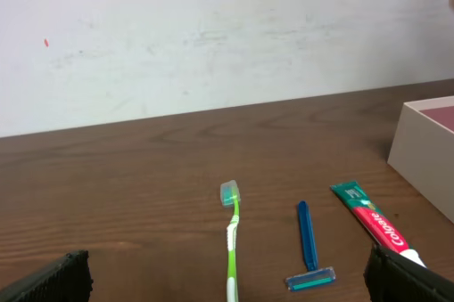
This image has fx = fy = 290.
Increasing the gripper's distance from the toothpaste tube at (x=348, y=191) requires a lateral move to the left.
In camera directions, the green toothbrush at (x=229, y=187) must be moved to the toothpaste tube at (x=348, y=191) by 14.3 cm right, 0.2 cm down and 2.4 cm back.
